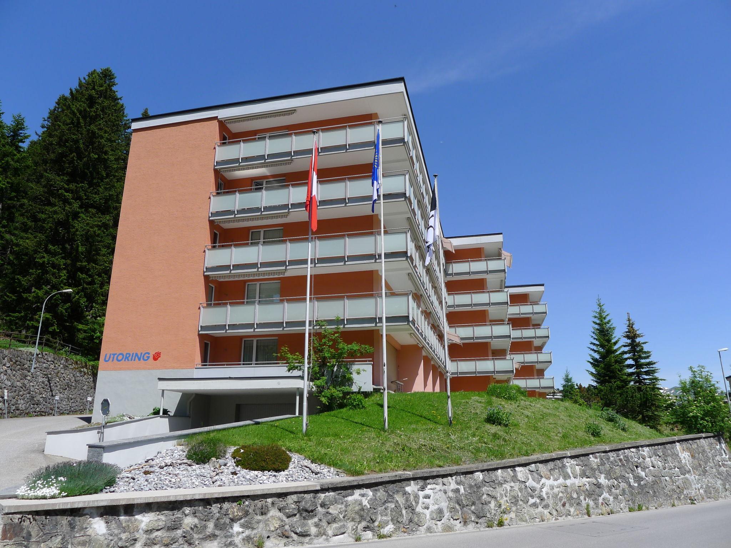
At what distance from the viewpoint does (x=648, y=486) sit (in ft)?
66.4

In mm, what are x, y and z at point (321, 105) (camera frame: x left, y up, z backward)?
(2426, 9301, -29594)

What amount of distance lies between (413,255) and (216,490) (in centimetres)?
1877

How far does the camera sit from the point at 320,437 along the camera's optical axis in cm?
1730

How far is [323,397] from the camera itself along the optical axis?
72.2 feet

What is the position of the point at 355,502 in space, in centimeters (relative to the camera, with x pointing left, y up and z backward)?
(23, -527, -1237)

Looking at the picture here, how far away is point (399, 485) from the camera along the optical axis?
13094 millimetres

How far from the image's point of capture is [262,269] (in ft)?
92.6

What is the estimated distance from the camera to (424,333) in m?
30.5

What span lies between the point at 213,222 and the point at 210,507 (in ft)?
69.8

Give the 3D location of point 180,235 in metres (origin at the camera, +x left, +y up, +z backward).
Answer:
(10.22, 2.13, -29.62)

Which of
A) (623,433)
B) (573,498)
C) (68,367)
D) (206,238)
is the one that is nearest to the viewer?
(573,498)

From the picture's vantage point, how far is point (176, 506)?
34.7 ft

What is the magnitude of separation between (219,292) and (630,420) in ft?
79.3

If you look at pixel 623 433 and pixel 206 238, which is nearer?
pixel 623 433

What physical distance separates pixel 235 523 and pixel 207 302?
62.8 feet

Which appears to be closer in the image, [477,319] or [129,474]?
[129,474]

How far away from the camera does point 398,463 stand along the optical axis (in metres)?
15.0

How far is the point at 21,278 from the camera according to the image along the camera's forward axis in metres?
43.1

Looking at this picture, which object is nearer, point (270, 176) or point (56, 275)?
point (270, 176)

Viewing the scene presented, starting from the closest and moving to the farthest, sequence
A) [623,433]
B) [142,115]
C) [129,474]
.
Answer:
[129,474] < [623,433] < [142,115]

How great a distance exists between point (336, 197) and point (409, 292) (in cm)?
653

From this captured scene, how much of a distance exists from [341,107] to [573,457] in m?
21.3
